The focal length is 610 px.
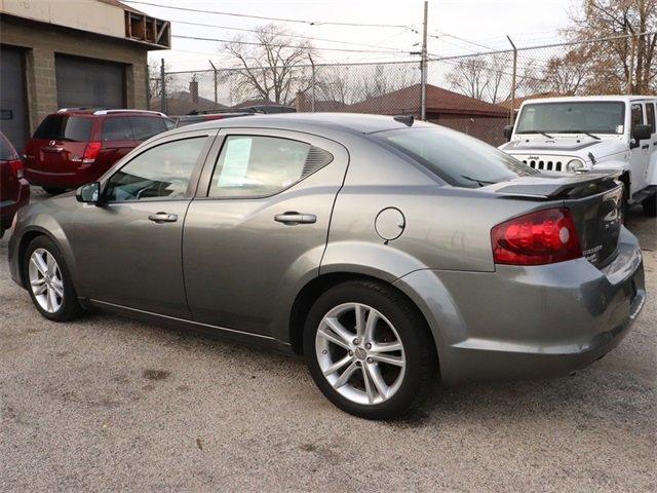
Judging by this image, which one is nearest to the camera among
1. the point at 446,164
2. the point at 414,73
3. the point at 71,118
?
the point at 446,164

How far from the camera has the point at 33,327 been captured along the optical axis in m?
4.68

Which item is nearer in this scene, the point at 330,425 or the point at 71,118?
the point at 330,425

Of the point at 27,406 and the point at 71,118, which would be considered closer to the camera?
the point at 27,406

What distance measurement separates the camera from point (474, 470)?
274 cm

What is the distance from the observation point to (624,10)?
22891mm

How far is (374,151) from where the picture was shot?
3254 mm

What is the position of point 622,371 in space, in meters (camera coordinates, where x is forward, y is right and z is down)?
(3.79, 1.83, 0.78)

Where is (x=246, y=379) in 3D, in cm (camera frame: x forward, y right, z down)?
(372, -50, 81)

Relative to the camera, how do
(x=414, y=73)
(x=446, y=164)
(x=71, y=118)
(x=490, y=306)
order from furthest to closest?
1. (x=414, y=73)
2. (x=71, y=118)
3. (x=446, y=164)
4. (x=490, y=306)

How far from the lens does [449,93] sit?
32750 mm

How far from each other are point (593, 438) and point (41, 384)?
3116mm

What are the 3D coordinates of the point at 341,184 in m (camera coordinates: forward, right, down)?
(3.24, 0.07, -0.33)

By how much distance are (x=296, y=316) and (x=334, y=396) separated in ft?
1.58

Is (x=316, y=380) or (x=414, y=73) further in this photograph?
(x=414, y=73)

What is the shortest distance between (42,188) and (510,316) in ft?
39.1

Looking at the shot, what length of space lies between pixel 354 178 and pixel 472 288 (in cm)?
87

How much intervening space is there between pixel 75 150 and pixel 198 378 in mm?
8210

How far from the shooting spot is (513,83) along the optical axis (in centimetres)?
1345

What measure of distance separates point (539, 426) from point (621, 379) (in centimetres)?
88

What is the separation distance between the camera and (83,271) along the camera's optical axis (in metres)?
4.36

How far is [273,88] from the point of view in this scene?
2361cm

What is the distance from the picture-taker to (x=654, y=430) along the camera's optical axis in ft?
10.0
